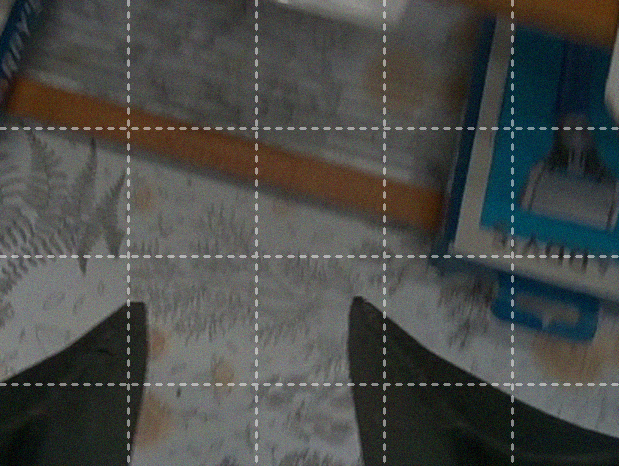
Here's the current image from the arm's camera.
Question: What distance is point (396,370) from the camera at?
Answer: 4.1 inches

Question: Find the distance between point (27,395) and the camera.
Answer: 3.3 inches

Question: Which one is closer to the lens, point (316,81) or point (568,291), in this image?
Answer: point (568,291)

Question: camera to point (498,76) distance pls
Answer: 12.4 inches

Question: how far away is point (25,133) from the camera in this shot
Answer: 13.3 inches

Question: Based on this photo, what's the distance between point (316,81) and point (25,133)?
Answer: 6.7 inches

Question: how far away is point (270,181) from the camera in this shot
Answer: 12.9 inches

